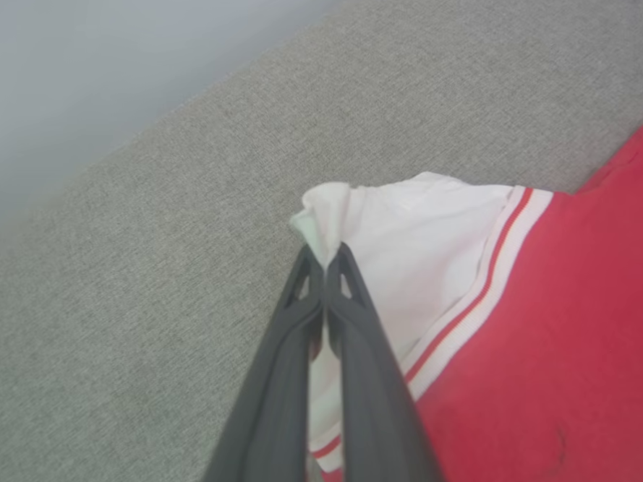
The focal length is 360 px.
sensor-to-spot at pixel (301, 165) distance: 22cm
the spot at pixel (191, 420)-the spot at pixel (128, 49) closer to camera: the spot at pixel (191, 420)
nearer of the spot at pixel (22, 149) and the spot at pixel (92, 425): the spot at pixel (92, 425)
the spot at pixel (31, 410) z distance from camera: 19cm
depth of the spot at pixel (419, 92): 22cm
